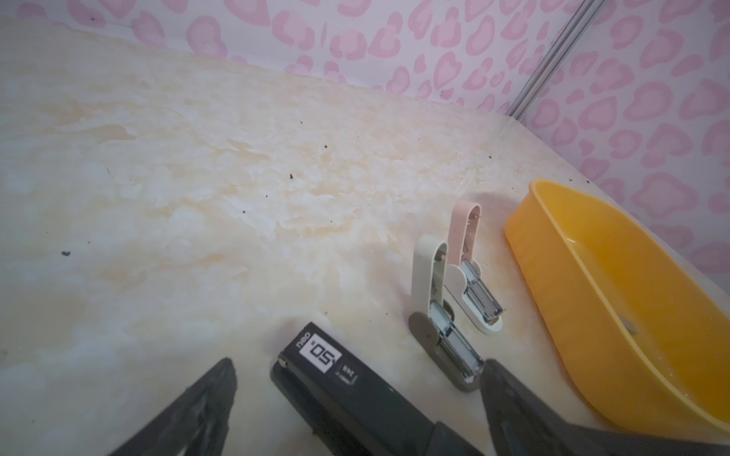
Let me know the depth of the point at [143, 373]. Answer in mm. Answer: 140 millimeters
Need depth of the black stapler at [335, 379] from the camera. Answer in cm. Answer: 12.9 centimeters
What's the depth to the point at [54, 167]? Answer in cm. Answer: 20.2 centimeters
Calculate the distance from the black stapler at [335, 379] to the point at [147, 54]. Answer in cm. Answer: 46.2 centimeters
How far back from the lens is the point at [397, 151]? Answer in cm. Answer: 39.0 centimeters
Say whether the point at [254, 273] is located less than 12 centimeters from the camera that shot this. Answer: No
